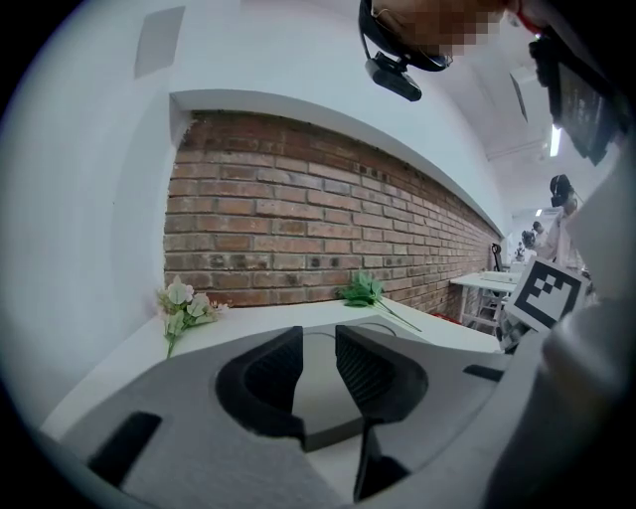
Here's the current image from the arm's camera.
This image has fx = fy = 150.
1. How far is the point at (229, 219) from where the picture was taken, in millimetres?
418 millimetres
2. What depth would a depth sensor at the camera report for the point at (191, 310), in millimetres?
272 millimetres
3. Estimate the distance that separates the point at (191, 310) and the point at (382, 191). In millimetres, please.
822 millimetres
